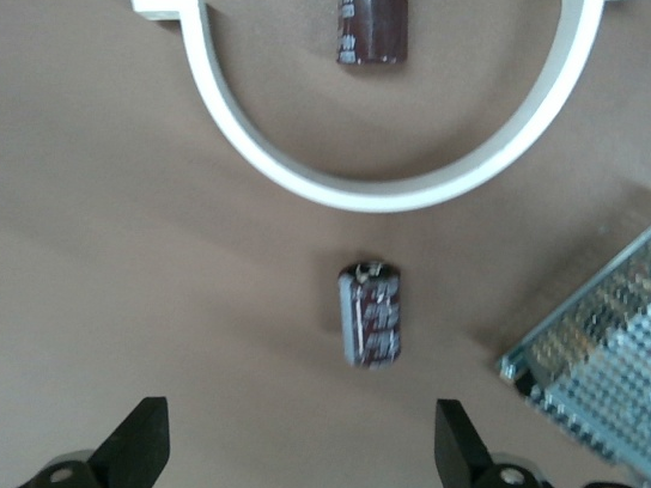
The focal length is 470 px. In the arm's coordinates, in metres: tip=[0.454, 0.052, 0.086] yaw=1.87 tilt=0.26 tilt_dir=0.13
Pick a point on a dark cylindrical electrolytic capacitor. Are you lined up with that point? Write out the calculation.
Dark cylindrical electrolytic capacitor: pixel (372, 0)
Where the gripper would land: (318, 308)
Gap right in the image ≈ 0.026 m
Gap up in the image ≈ 0.144 m
Image right, in the arm's axes = (cos(yaw), sin(yaw)) = (cos(1.87), sin(1.87)) = (-0.295, 0.956)
Image up, in the arm's axes = (-sin(yaw), cos(yaw)) = (-0.956, -0.295)
Move = gap right * image right + gap up * image up = 0.026 * (-0.295, 0.956) + 0.144 * (-0.956, -0.295) = (-0.145, -0.018) m
Target = tip + move = (0.454, 0.052) + (-0.145, -0.018) = (0.309, 0.034) m
Length of the move = sqrt((-0.145)^2 + (-0.018)^2) = 0.146 m
Lined up (within 0.02 m)? 0.146 >= 0.02, so no
